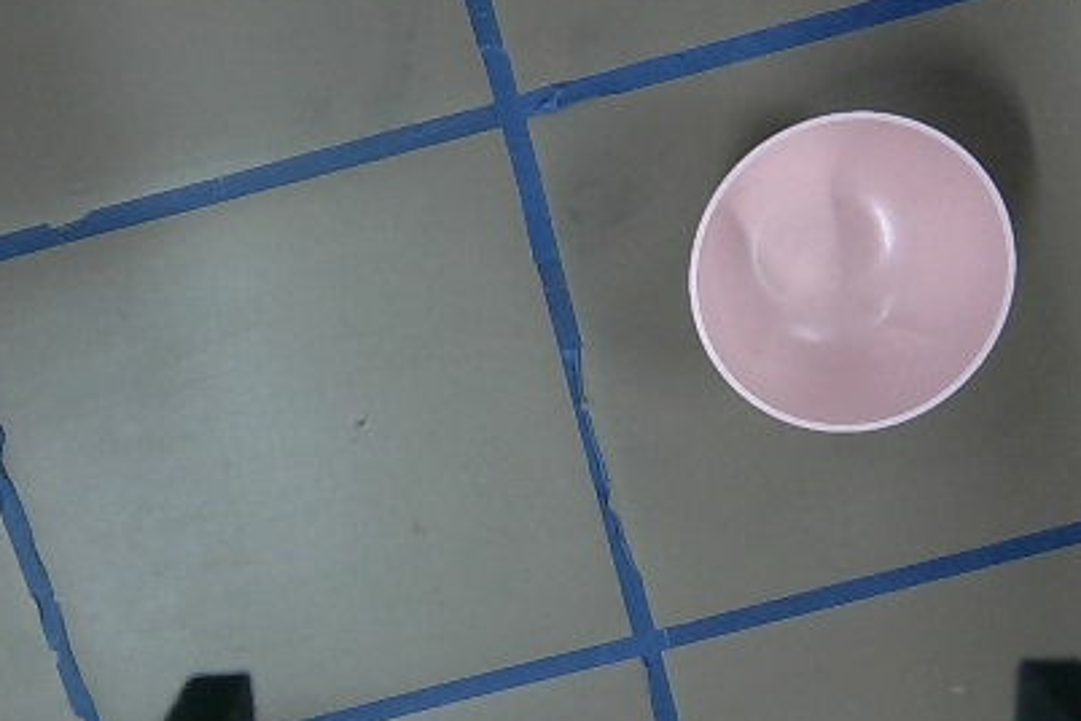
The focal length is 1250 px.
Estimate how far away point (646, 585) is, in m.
0.540
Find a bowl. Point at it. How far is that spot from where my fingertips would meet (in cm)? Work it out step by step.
Where the fingertips would meet: at (628, 696), depth ≈ 16.0 cm
Bowl: at (856, 243), depth ≈ 50.7 cm
Ahead = object depth - fingertip depth = 50.7 - 16.0 = 34.7 cm
Right of the fingertips ≈ 11.9 cm
Down from the fingertips ≈ -5.9 cm
Distance = √(ahead² + right² + down²) = √(34.7² + 11.9² + (-5.9)²) = 37.2 cm
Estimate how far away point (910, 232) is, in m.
0.498
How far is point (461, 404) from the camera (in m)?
0.521
